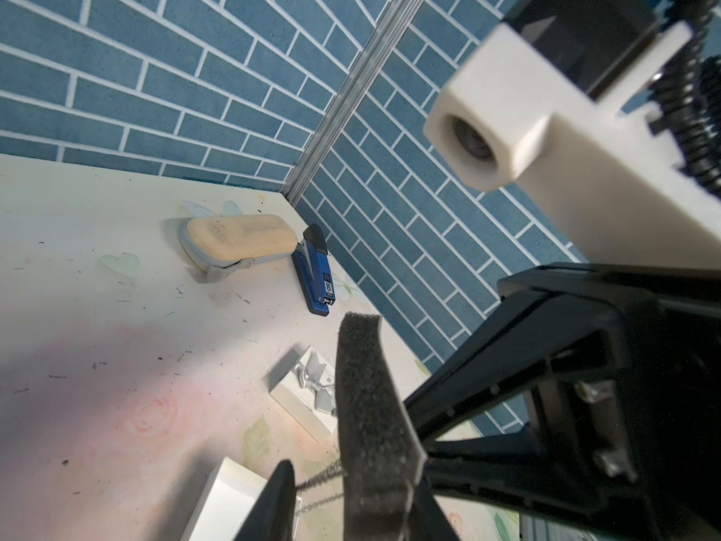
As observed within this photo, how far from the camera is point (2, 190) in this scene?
0.267 m

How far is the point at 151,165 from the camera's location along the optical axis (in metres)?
0.446

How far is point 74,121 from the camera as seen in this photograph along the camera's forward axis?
34.8cm

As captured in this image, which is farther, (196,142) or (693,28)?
(196,142)

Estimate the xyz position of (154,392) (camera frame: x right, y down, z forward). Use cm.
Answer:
(-17.2, 9.5, 23.8)

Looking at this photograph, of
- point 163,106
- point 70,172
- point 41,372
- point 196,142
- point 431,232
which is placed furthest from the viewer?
point 431,232

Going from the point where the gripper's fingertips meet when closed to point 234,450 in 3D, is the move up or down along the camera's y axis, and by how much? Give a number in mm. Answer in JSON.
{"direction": "down", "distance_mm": 91}

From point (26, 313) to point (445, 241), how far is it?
1.887ft

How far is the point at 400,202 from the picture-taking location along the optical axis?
632 millimetres

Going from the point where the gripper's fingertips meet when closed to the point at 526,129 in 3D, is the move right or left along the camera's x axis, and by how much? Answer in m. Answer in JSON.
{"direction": "right", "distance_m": 0.045}

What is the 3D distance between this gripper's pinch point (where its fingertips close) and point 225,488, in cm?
19.6

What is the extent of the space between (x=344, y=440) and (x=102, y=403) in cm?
24.5

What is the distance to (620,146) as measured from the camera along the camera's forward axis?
0.075 meters

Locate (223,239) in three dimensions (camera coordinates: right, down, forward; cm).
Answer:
(-16.6, -3.4, 35.9)

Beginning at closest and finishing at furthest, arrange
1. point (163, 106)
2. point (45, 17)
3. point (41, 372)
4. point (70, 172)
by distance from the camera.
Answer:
1. point (41, 372)
2. point (45, 17)
3. point (70, 172)
4. point (163, 106)

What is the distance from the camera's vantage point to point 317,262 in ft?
1.566

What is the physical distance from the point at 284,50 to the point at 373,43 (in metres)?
0.199

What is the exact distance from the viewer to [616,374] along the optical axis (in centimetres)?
7.6

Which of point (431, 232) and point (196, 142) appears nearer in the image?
point (196, 142)

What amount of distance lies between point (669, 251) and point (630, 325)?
22mm

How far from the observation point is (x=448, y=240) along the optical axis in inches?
23.64

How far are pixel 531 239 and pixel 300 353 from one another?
0.431m

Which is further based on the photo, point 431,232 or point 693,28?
point 431,232

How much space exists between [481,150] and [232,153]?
554 mm

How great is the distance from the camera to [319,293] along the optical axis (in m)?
0.455

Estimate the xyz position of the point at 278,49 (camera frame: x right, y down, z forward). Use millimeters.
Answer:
(-128, -315, 478)

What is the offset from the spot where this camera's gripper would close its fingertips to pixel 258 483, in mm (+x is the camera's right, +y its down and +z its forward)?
(-79, 108, 144)
